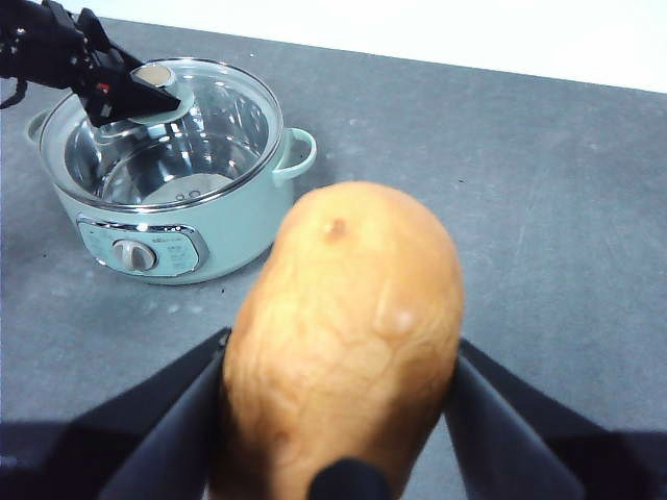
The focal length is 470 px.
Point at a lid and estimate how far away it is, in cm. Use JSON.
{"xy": [181, 156], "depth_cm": 60.2}
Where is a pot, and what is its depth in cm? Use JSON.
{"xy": [191, 224], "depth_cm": 43.8}
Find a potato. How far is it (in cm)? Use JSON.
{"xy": [341, 354], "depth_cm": 8.5}
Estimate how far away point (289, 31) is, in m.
0.848
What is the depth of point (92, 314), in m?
0.502
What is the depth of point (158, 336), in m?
0.490
